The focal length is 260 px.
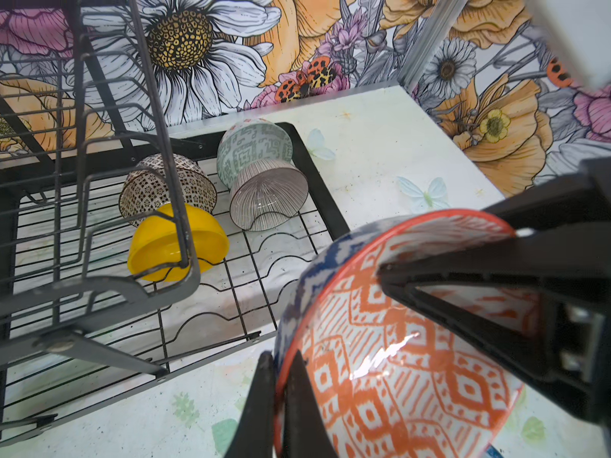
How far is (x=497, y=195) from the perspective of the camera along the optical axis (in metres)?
0.557

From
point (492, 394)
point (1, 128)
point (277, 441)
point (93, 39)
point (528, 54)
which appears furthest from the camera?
point (528, 54)

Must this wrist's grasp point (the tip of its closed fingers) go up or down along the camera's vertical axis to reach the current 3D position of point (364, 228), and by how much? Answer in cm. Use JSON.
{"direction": "up", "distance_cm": 4.8}

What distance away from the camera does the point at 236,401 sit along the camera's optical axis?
29.6cm

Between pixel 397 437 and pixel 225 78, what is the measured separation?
1.708 feet

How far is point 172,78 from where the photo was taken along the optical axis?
1.335ft

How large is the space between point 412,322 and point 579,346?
0.061m

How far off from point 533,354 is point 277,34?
0.516m

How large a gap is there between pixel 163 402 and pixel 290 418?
0.968ft

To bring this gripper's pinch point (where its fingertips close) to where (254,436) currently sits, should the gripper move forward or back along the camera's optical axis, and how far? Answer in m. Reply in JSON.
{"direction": "back", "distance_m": 0.035}

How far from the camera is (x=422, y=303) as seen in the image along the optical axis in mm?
131

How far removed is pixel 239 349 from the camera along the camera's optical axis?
318 millimetres

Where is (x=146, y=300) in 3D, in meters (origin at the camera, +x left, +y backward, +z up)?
(0.063, -0.096, -0.026)

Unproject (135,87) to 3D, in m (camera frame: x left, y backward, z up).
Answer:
(0.279, -0.389, 0.217)

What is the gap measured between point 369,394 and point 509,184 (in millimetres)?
653

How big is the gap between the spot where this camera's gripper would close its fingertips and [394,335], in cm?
7.8

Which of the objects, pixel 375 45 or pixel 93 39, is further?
pixel 375 45

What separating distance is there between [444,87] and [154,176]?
694mm

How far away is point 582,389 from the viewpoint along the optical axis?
0.099 meters

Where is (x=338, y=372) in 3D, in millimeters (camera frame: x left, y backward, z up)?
(-16, -137, -69)

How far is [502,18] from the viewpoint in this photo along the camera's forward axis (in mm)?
526

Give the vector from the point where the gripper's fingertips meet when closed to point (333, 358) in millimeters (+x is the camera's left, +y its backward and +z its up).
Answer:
(-24, -41, -14)

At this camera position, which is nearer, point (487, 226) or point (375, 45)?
point (487, 226)

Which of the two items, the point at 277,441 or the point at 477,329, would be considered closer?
the point at 277,441

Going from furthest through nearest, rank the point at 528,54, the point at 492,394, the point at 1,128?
the point at 528,54
the point at 1,128
the point at 492,394

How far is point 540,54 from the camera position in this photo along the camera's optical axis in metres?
0.501

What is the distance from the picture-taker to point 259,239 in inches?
15.28
